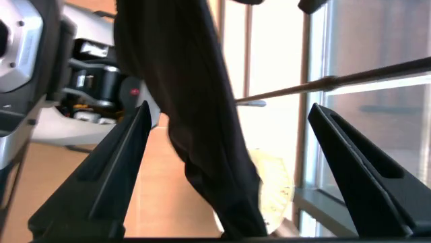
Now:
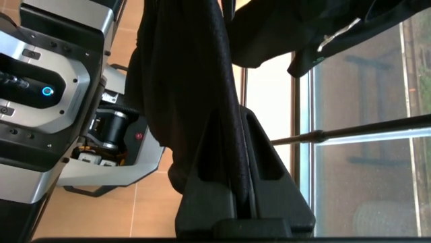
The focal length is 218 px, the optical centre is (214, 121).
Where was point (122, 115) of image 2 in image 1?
[116, 70]
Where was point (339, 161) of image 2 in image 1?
[351, 110]
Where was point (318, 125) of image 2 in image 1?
[332, 71]
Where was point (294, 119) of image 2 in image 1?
[305, 64]
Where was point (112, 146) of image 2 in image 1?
[108, 103]
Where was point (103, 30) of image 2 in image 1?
out of view
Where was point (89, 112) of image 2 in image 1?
[59, 65]
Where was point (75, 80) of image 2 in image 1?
[21, 23]
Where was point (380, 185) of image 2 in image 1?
[394, 134]
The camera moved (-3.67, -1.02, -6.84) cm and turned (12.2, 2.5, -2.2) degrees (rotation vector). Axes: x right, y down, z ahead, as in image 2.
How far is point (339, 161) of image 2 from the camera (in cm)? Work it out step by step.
Match in image 1: (351, 110)
Lens distortion: small
Corrected for the turn = (351, 110) rotated by (-12.2, -2.5, 2.2) degrees = (339, 161)
Disparity in x = 339 − 339 = 0 px, too small to triangulate
Depth by eye ≈ 121.6 cm
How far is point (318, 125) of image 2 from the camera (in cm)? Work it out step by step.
Match in image 1: (332, 71)
Lens distortion: small
Corrected for the turn = (332, 71) rotated by (-12.2, -2.5, 2.2) degrees = (318, 123)
Disparity in y = 123 − 125 = -2 px, too small to triangulate
Depth by eye ≈ 141.1 cm
